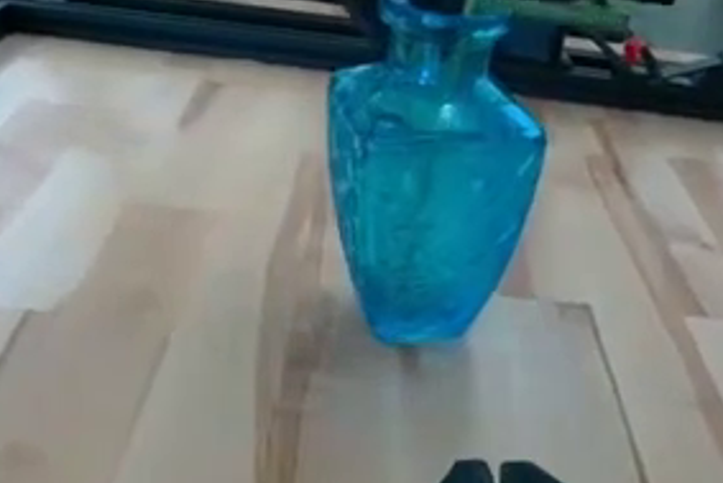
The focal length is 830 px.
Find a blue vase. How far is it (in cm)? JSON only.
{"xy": [435, 139], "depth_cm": 26.6}
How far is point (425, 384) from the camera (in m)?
0.312
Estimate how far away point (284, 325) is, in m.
0.331
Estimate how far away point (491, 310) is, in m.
0.361
